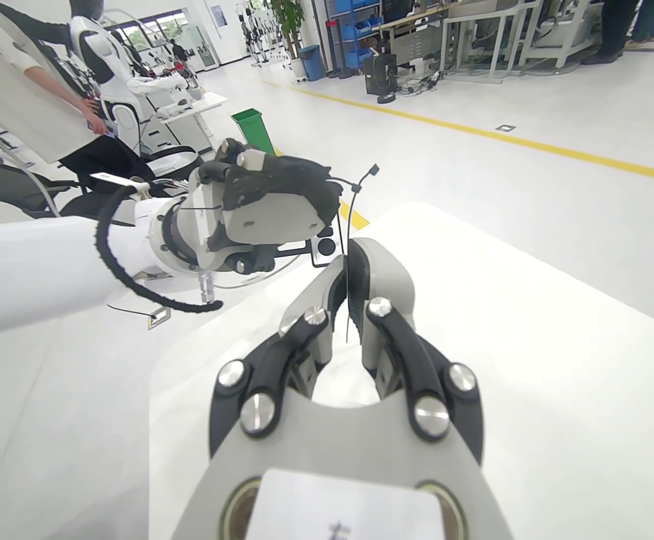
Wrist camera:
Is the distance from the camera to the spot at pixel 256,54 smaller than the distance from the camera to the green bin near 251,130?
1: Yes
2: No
2
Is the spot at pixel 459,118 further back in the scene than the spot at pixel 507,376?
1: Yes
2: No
1
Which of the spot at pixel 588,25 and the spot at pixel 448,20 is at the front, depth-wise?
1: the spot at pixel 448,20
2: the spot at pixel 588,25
2
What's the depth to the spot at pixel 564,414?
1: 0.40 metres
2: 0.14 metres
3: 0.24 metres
3
